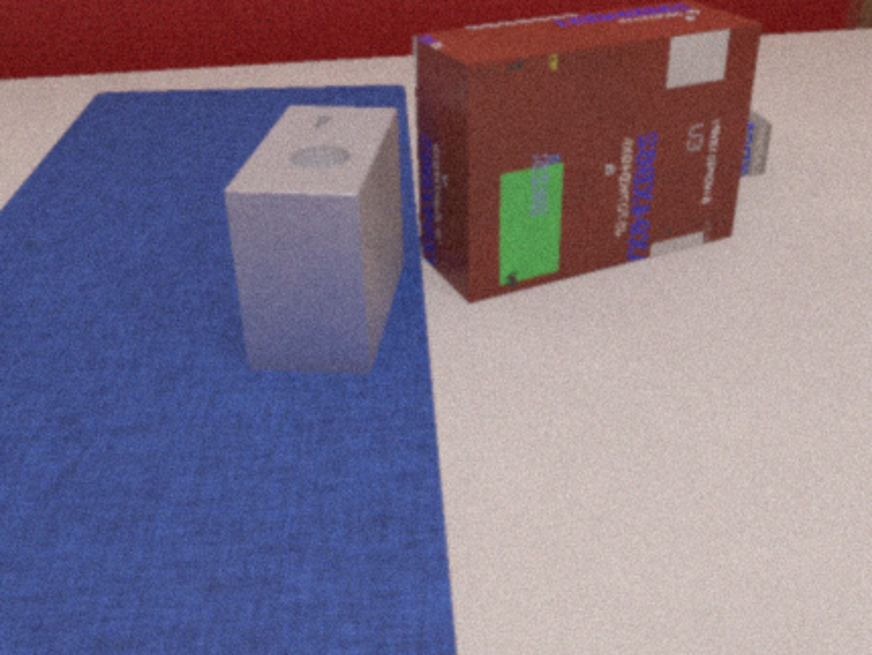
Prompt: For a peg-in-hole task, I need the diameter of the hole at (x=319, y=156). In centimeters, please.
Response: 2.5

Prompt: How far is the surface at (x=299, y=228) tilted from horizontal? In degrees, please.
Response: 90

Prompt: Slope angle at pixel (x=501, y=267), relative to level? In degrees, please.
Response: 90

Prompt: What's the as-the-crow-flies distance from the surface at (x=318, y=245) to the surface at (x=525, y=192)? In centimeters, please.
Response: 10.5

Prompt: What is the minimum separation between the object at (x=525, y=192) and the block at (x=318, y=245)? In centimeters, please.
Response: 1.0

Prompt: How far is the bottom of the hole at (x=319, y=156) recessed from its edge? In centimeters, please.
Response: 0.8

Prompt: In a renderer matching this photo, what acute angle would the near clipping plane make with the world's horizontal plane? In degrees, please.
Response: 59

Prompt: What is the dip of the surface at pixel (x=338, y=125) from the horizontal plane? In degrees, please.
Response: 1

